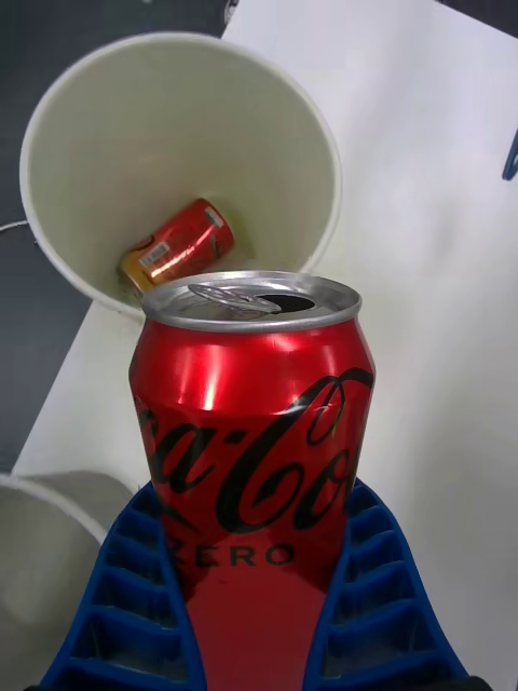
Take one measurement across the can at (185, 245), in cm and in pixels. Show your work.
True span ≈ 13.8 cm
Opposite edges: (124, 291), (223, 218)
Span in pixels = √((223 - 124)² + (291 - 218)²) = 123 px
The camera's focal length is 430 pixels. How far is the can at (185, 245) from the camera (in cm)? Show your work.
Depth = focal length · true span / span in pixels = 430 · 13.8 / 123 = 48.2 cm
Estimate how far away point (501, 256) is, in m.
0.58
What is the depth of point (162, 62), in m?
0.32
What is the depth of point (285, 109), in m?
0.32
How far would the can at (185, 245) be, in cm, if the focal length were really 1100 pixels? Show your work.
Depth = focal length · true span / span in pixels = 1100 · 13.8 / 123 = 123.4 cm
